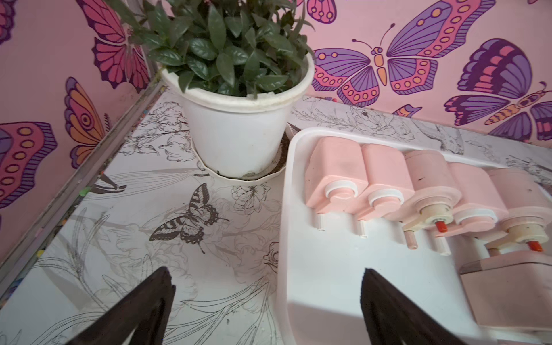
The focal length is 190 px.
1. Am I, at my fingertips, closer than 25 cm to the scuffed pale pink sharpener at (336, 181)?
Yes
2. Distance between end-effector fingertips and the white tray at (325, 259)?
About 16.6 cm straight-line.
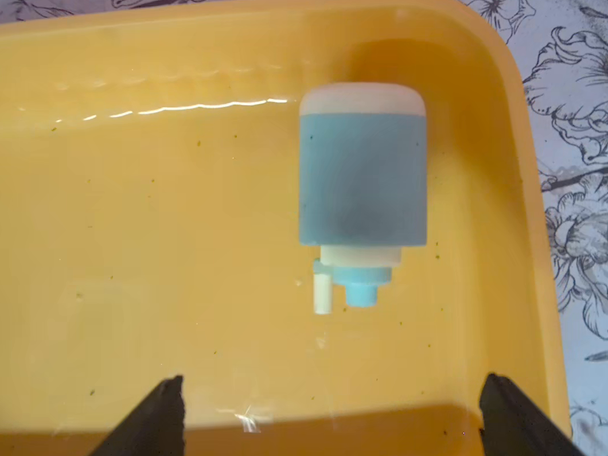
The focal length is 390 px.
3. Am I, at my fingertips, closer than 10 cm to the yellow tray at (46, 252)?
No
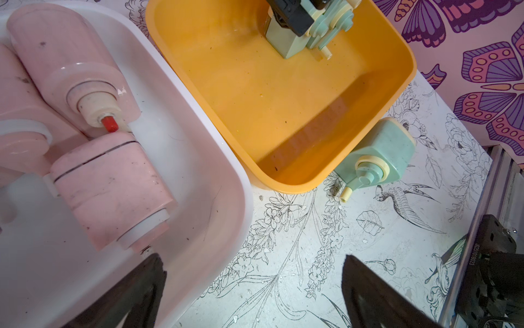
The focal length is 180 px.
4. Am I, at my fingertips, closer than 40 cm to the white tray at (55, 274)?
Yes
